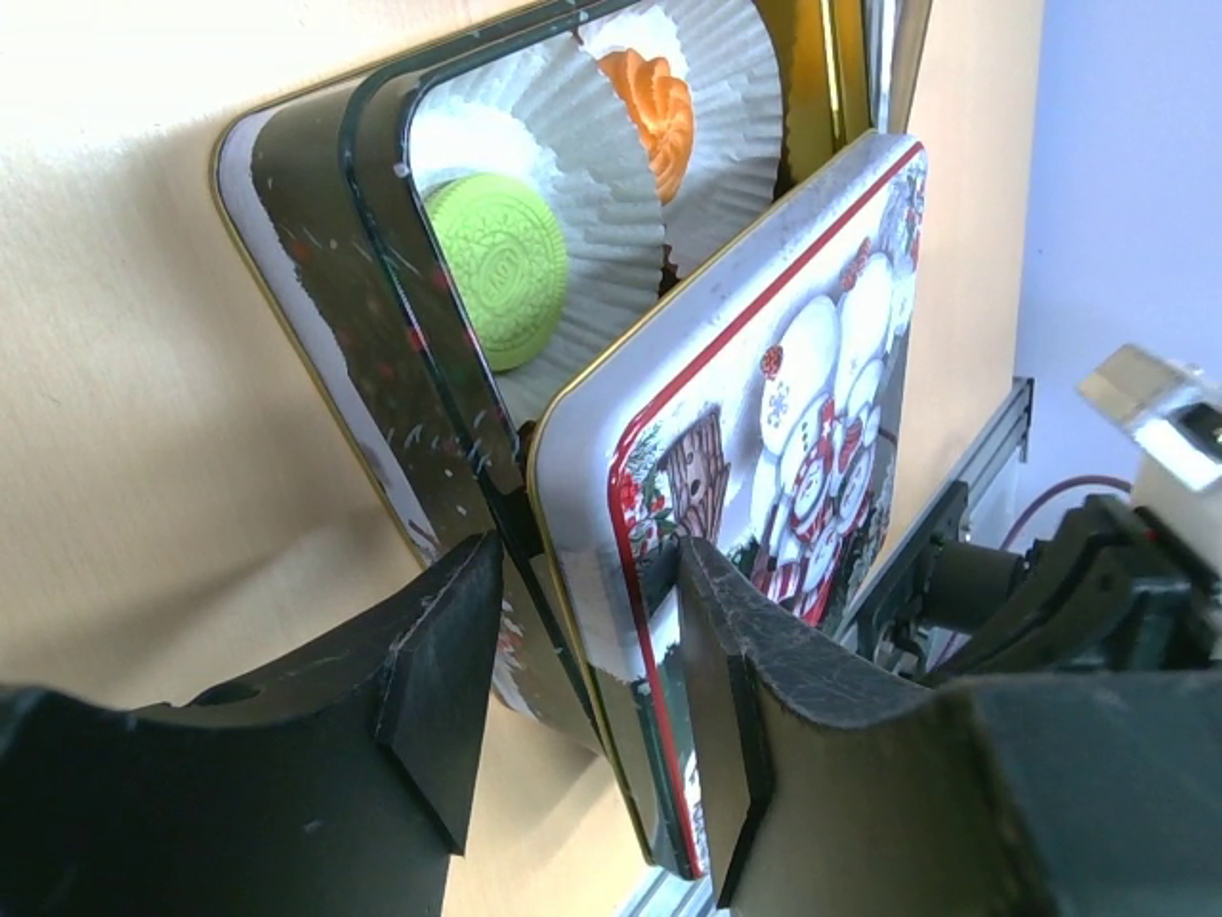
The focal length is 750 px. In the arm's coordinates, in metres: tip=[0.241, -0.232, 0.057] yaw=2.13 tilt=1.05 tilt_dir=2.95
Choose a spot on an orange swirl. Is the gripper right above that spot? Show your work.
Orange swirl: at (655, 96)
Going straight down, the gripper lands at: (587, 550)
Error right in the image ≈ 0.048 m
Error up in the image ≈ 0.097 m
Image right, in the arm's axes = (cos(yaw), sin(yaw)) = (cos(2.13), sin(2.13)) = (-0.531, 0.848)
Image up, in the arm's axes = (-sin(yaw), cos(yaw)) = (-0.848, -0.531)
Move = error right × image right + error up × image up = 0.048 × (-0.531, 0.848) + 0.097 × (-0.848, -0.531) = (-0.108, -0.011) m
Target = tip + move = (0.241, -0.232) + (-0.108, -0.011) = (0.133, -0.243) m
Distance to move = √((-0.108)² + (-0.011)²) = 0.109 m
Lined up (within 0.02 m)? 0.109 ≥ 0.02, so no
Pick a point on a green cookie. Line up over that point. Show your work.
Green cookie: at (499, 234)
Going straight down, the gripper lands at: (587, 550)
Error right in the image ≈ 0.002 m
Error up in the image ≈ 0.063 m
Image right, in the arm's axes = (cos(yaw), sin(yaw)) = (cos(2.13), sin(2.13)) = (-0.531, 0.848)
Image up, in the arm's axes = (-sin(yaw), cos(yaw)) = (-0.848, -0.531)
Move = error right × image right + error up × image up = 0.002 × (-0.531, 0.848) + 0.063 × (-0.848, -0.531) = (-0.054, -0.032) m
Target = tip + move = (0.241, -0.232) + (-0.054, -0.032) = (0.187, -0.264) m
Distance to move = √((-0.054)² + (-0.032)²) = 0.063 m
Lined up before the move (within 0.02 m)? 0.063 ≥ 0.02, so no
